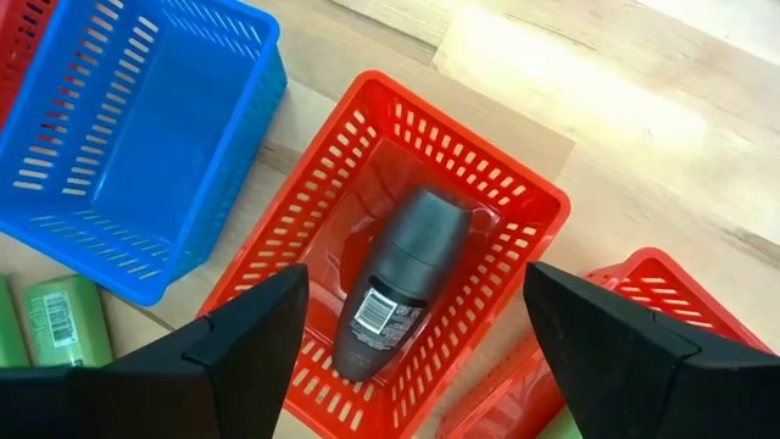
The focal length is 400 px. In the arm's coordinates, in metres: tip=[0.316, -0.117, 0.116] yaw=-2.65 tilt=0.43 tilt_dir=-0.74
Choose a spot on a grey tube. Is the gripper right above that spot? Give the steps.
Grey tube: at (402, 281)
Going straight down, the gripper lands at: (435, 263)
Error right in the image ≈ -0.016 m
Error up in the image ≈ -0.009 m
Image right, in the arm's axes = (cos(yaw), sin(yaw)) = (cos(-2.65), sin(-2.65)) = (-0.882, -0.472)
Image up, in the arm's axes = (-sin(yaw), cos(yaw)) = (0.472, -0.882)
Move = error right × image right + error up × image up = -0.016 × (-0.882, -0.472) + (-0.009) × (0.472, -0.882) = (0.010, 0.015) m
Target = tip + move = (0.316, -0.117) + (0.010, 0.015) = (0.326, -0.102) m
Length of the move = √(0.010² + 0.015²) = 0.018 m
Lined up (within 0.02 m)? 0.018 < 0.02, so yes
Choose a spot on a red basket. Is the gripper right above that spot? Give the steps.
Red basket: at (518, 214)
Going straight down, the gripper lands at: (435, 263)
Error right in the image ≈ 0.043 m
Error up in the image ≈ 0.025 m
Image right, in the arm's axes = (cos(yaw), sin(yaw)) = (cos(-2.65), sin(-2.65)) = (-0.882, -0.472)
Image up, in the arm's axes = (-sin(yaw), cos(yaw)) = (0.472, -0.882)
Move = error right × image right + error up × image up = 0.043 × (-0.882, -0.472) + 0.025 × (0.472, -0.882) = (-0.026, -0.042) m
Target = tip + move = (0.316, -0.117) + (-0.026, -0.042) = (0.290, -0.159) m
Length of the move = √((-0.026)² + (-0.042)²) = 0.049 m
Lined up (within 0.02 m)? 0.049 ≥ 0.02, so no
